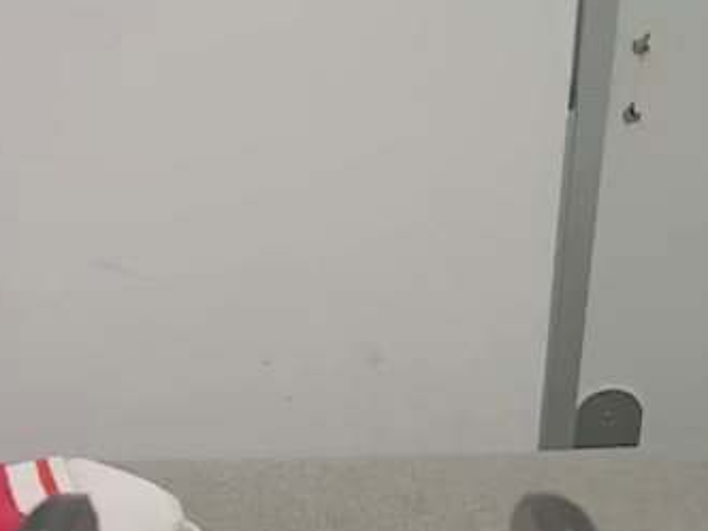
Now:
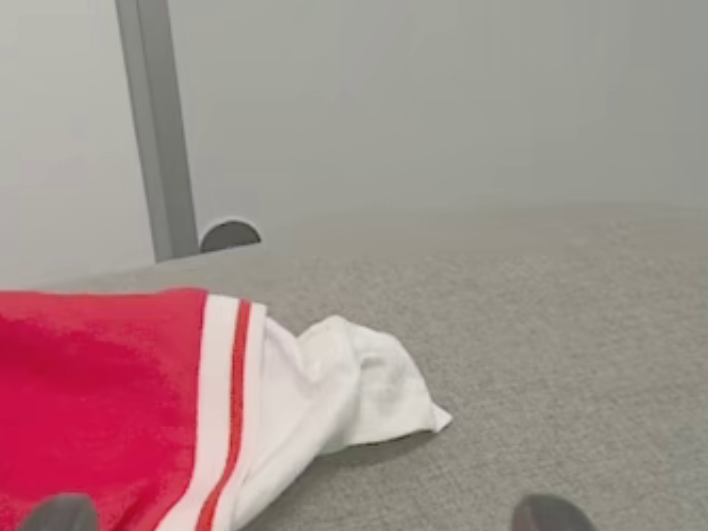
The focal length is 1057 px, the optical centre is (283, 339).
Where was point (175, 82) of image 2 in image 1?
[592, 253]
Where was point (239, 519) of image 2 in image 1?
out of view
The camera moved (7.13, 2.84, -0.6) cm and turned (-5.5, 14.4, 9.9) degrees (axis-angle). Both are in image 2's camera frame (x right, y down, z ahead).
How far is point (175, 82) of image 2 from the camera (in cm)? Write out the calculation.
Same point in image 1: (592, 253)
Lens distortion: small
Corrected for the turn = (592, 253) rotated by (5.5, -14.4, -9.9) degrees = (294, 127)
Disparity in x = 294 - 175 = 119 px
Pixels from centre = 294 - 283 = 11 px
Depth = (focal length * move right - pixels from centre * move ahead) / disparity = (1057 * 7.13 - 11 * (-0.6)) / 119 = (7536.41 - (-6.6)) / 119 = 7543.01 / 119 = 63.4 cm
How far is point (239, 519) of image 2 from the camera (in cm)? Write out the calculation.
Same point in image 1: out of view, so can't triangulate
Estimated depth ~ 26.2 cm
